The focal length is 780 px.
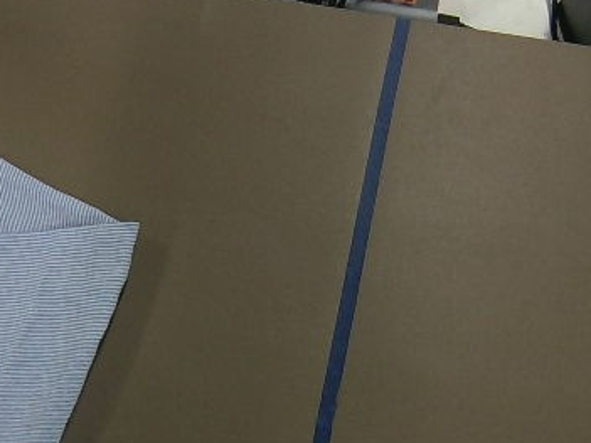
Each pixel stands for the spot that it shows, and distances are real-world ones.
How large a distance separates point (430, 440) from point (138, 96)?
0.294 metres

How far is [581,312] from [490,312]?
55 mm

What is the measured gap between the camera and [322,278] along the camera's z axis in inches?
19.21

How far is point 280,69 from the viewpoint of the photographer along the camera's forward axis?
0.541m

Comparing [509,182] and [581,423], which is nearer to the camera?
[581,423]

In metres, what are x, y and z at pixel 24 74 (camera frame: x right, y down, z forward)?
(-0.188, -0.101, 0.538)

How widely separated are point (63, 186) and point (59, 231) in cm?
3.2

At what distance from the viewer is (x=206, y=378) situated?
464mm

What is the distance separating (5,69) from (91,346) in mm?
210

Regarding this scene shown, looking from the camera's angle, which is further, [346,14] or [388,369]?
[346,14]

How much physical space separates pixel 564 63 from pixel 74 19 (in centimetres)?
34.0

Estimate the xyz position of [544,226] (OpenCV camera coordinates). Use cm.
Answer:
(15.7, 0.4, 50.2)

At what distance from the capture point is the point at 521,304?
1.587 feet

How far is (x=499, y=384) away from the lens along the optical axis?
465 millimetres

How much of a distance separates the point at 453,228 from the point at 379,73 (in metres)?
0.120

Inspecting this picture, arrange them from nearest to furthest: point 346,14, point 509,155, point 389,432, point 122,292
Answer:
point 389,432, point 122,292, point 509,155, point 346,14

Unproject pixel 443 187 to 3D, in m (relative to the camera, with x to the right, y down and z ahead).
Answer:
(0.095, -0.021, 0.511)

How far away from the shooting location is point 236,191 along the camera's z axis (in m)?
0.509

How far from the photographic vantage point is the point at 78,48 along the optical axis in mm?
546

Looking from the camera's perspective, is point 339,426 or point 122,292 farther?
point 122,292

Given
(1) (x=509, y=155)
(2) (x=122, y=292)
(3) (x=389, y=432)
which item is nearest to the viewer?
(3) (x=389, y=432)

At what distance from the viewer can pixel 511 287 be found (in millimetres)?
488

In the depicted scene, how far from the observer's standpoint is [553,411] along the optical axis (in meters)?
0.460
